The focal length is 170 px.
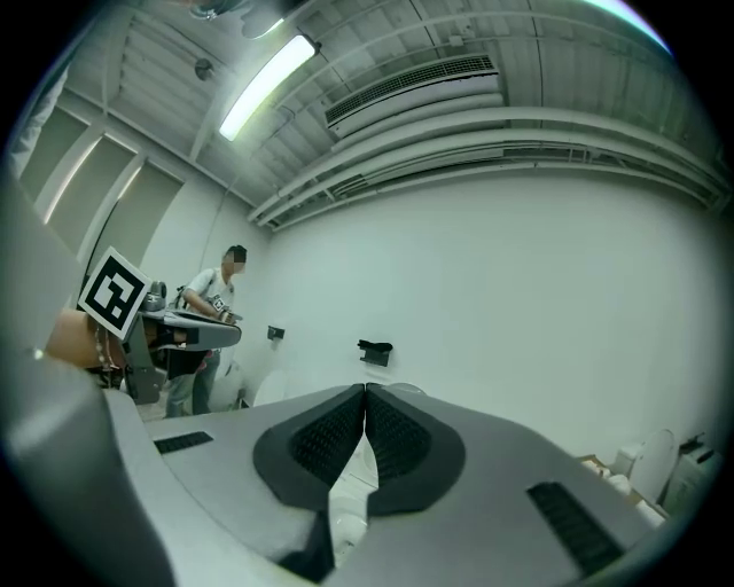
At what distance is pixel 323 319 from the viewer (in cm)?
141.0

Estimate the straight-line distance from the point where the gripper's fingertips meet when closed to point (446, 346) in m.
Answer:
0.934

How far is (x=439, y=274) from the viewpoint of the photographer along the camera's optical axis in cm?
105.6

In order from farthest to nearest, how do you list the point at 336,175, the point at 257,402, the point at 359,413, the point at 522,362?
the point at 336,175 > the point at 257,402 > the point at 522,362 > the point at 359,413

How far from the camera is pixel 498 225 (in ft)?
3.112

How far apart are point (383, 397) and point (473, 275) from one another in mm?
1077

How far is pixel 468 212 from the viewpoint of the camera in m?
1.088

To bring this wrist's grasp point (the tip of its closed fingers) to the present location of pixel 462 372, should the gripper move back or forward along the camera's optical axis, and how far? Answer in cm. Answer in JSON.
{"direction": "forward", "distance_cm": 70.1}

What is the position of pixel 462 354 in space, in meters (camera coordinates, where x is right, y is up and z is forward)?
(0.508, -0.316, 0.838)

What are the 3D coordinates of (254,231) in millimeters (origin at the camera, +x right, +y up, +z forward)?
(-1771, 1014, 2311)

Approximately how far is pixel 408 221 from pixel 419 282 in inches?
21.95

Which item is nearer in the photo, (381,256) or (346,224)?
(381,256)

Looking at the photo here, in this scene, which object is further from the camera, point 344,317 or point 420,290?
point 344,317

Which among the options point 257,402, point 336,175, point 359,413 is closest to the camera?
point 359,413

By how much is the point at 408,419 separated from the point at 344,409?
35 mm

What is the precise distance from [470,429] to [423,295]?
1.060 m

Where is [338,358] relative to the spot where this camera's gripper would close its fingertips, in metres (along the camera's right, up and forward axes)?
(-0.207, -0.401, 1.107)

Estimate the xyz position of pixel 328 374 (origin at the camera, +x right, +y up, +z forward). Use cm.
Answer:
(-29.4, -58.2, 120.7)

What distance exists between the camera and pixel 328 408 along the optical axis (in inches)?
2.85

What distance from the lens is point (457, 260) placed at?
3.363 feet

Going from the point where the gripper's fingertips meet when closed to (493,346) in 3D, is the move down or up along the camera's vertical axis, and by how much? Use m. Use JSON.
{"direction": "down", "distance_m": 0.212}

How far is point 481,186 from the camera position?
3.594 feet

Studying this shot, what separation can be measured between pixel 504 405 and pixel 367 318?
96.5 centimetres

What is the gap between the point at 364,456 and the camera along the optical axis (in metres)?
0.682

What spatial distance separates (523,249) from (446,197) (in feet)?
2.349

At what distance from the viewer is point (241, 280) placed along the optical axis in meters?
2.150
